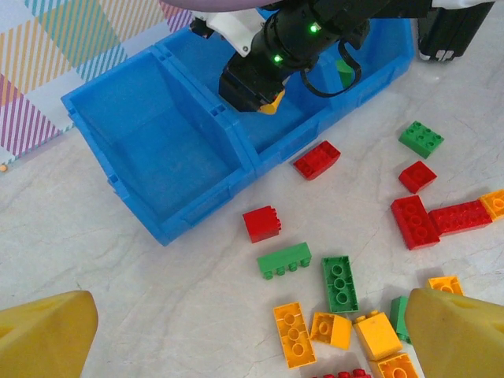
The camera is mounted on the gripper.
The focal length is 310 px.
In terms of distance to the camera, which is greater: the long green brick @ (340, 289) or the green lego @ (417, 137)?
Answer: the green lego
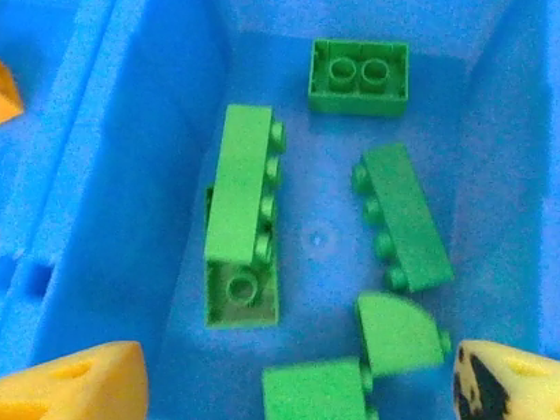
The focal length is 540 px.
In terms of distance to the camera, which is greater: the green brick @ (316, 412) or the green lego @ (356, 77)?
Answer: the green lego
